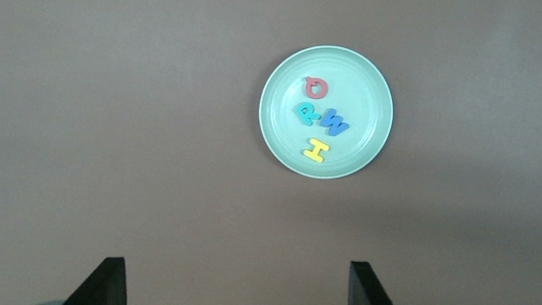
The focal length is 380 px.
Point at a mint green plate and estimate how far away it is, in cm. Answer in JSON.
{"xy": [360, 95], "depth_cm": 58.3}
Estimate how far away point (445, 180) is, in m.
0.594
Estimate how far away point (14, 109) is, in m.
0.622
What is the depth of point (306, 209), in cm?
61.2
